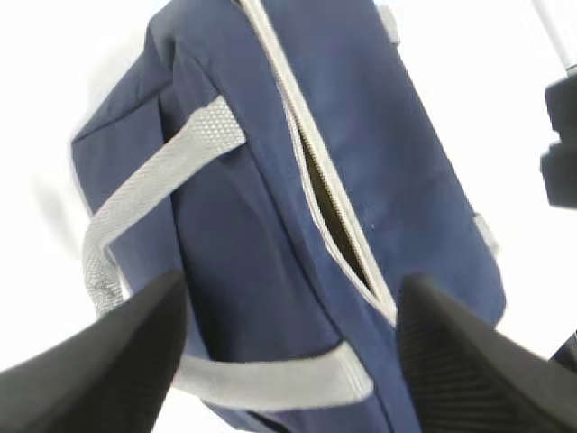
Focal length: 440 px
Would the coarse grey webbing strap near (201, 379) get closer to the centre if the camera's view shifted left?
[A] no
[B] yes
[B] yes
Which way should the wrist camera pan, left or right, to push the coarse grey webbing strap near (201, 379) out of the image soonest?
[A] left
[B] right
[B] right
